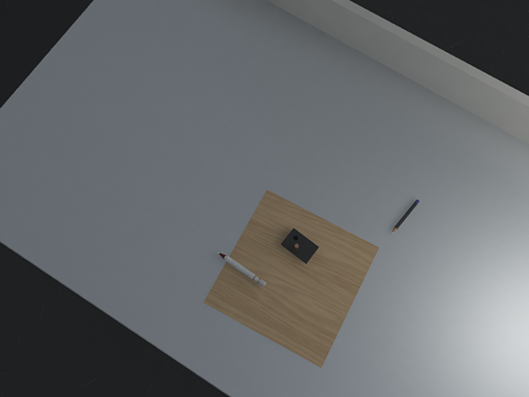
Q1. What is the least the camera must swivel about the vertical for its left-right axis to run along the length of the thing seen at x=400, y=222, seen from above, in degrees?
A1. About 49°

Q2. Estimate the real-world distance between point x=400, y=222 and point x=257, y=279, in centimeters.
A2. About 30.5 centimeters

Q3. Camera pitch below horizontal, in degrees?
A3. About 73°

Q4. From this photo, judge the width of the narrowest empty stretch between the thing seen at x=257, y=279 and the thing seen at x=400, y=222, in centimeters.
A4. About 26.6 centimeters

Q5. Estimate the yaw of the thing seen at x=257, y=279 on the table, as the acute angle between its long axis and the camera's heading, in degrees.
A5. About 60°

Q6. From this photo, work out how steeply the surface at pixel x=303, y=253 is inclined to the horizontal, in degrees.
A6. About 1°

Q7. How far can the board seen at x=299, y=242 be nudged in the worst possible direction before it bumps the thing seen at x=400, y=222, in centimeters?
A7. About 14.8 centimeters

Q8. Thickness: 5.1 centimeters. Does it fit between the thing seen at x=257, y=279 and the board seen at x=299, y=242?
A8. Yep

